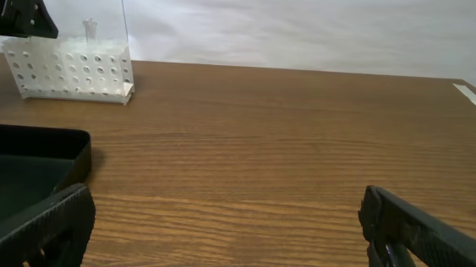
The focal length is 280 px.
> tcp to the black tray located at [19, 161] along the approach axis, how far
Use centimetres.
19.3
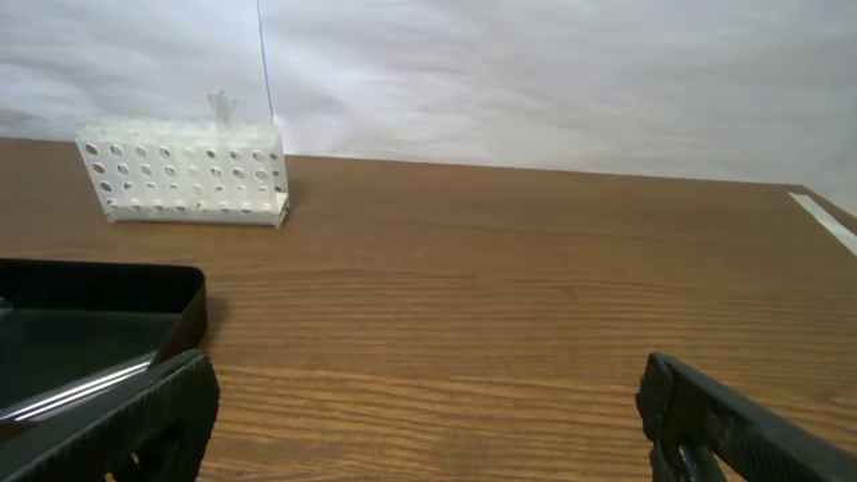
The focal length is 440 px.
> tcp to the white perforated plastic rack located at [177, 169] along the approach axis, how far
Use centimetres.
34.0
